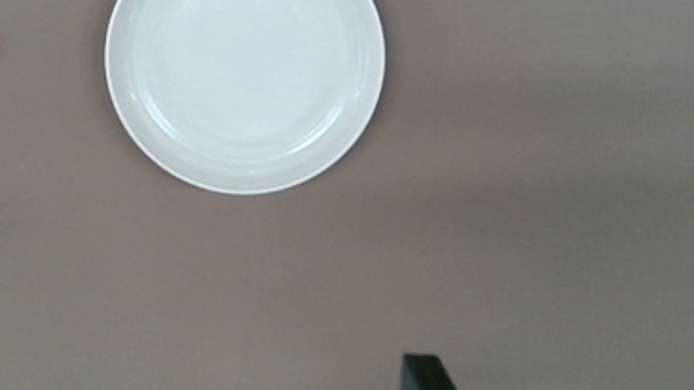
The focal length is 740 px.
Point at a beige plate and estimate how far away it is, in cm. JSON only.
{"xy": [245, 57], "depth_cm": 54.3}
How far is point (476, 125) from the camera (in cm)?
55.6
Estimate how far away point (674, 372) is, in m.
0.600
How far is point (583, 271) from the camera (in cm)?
58.1
